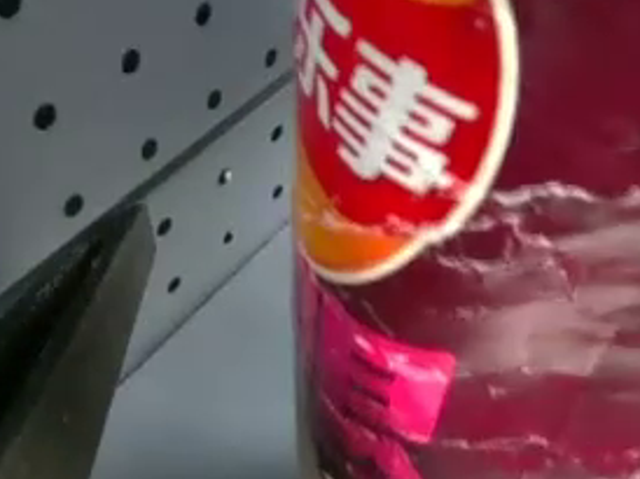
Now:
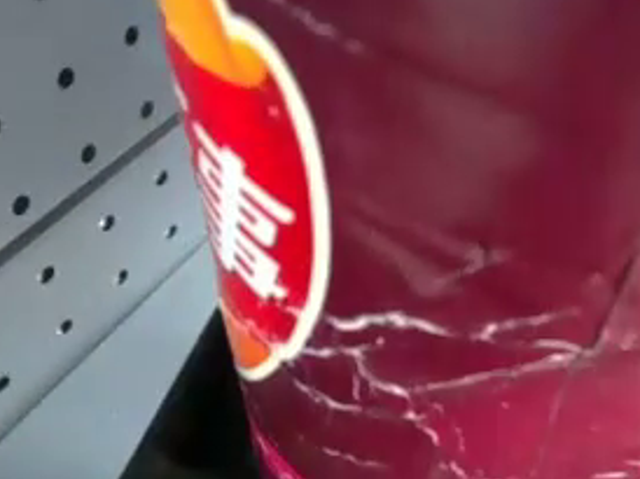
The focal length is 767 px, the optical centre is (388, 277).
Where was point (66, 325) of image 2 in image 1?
[174, 284]
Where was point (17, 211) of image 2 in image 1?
[145, 155]
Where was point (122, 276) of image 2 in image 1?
[227, 237]
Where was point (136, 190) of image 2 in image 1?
[252, 144]
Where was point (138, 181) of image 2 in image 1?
[256, 133]
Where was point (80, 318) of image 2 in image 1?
[187, 277]
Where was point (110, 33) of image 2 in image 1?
out of view
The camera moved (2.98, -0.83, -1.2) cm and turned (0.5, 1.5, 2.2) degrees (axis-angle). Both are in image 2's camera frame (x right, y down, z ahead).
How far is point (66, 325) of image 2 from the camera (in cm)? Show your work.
In image 1: (174, 284)
Lens distortion: small
Without the rotation = (174, 284) rotated by (-0.5, -1.5, -2.2) degrees = (153, 299)
Disparity in x = 153 - 66 = 87 px
Pixels from centre = 153 - 388 = -235 px
Depth = (focal length · move right - pixels from centre · move ahead) / disparity = (767 · 2.98 - (-235) · (-1.2)) / 87 = (2285.66 - 282) / 87 = 2003.66 / 87 = 23.0 cm
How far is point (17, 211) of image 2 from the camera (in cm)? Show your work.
In image 1: (145, 155)
Lens distortion: small
Without the rotation = (145, 155) rotated by (-0.5, -1.5, -2.2) degrees = (119, 171)
Disparity in x = 119 - 17 = 102 px
Pixels from centre = 119 - 388 = -269 px
Depth = (focal length · move right - pixels from centre · move ahead) / disparity = (767 · 2.98 - (-269) · (-1.2)) / 102 = (2285.66 - 322.8) / 102 = 1962.86 / 102 = 19.2 cm
